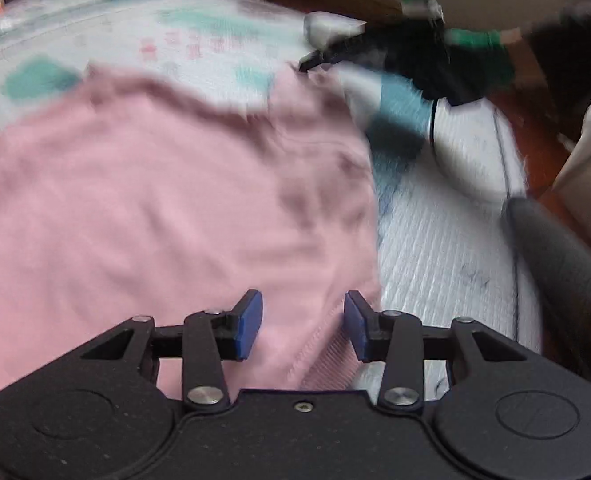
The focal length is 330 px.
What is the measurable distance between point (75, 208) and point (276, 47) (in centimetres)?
45.7

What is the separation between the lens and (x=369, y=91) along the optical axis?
42.8 centimetres

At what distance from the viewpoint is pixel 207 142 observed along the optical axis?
24.1cm

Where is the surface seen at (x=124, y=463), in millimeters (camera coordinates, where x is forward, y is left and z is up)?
(39, 28, -37)

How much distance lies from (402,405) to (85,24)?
0.77 metres

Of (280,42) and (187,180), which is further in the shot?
(280,42)

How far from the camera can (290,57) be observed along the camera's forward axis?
462 mm

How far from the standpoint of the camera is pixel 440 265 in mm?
214

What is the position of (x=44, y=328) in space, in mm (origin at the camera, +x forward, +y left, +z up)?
(120, 120, -44)

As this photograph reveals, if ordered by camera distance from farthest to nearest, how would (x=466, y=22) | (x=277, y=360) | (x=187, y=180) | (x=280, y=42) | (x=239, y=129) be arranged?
(x=466, y=22), (x=280, y=42), (x=239, y=129), (x=187, y=180), (x=277, y=360)

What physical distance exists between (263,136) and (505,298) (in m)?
0.23

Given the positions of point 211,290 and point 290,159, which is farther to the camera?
point 290,159

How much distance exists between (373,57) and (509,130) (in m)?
0.45

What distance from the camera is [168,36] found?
0.44m

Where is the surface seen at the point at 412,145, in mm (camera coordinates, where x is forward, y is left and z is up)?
(341, -131, 104)

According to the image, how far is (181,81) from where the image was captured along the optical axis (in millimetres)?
320

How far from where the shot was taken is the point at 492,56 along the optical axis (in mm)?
246

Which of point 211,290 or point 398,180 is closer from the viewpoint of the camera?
point 211,290

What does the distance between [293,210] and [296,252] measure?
33 mm

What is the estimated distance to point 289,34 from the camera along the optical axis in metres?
0.58

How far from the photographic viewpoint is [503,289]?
0.707 ft

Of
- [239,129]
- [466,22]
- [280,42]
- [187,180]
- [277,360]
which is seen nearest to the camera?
[277,360]

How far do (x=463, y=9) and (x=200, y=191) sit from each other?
1361 mm
